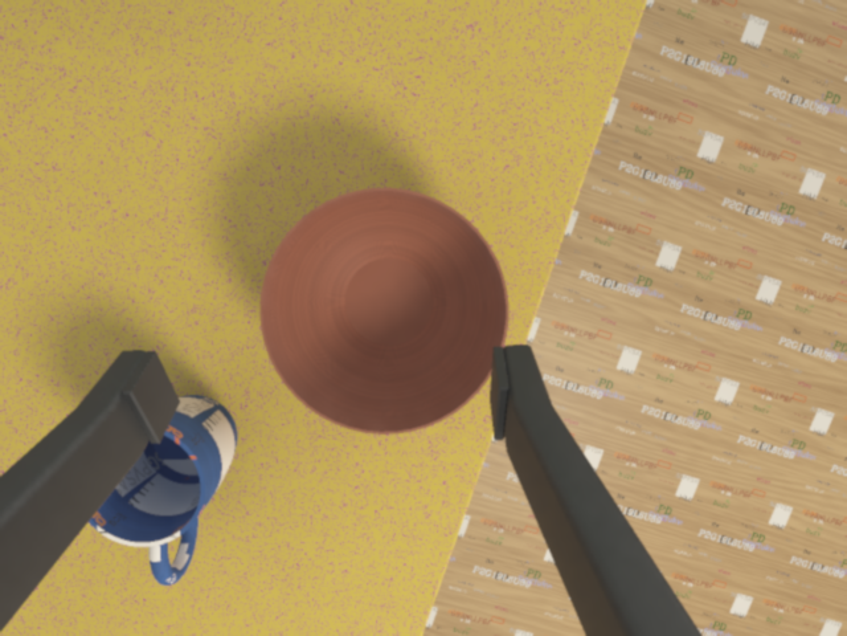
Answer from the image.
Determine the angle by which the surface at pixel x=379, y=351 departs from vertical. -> approximately 53°
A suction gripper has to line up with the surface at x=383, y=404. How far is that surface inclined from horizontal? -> approximately 64°
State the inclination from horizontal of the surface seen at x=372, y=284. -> approximately 0°
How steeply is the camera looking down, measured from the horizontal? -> approximately 82°
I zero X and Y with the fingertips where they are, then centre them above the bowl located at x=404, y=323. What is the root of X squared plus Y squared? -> approximately 11 mm
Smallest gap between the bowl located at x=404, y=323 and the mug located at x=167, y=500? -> approximately 59 mm
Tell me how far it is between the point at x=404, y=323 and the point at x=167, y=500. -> approximately 187 mm
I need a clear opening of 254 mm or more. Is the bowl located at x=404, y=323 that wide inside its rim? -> no
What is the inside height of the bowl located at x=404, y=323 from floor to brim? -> approximately 63 mm
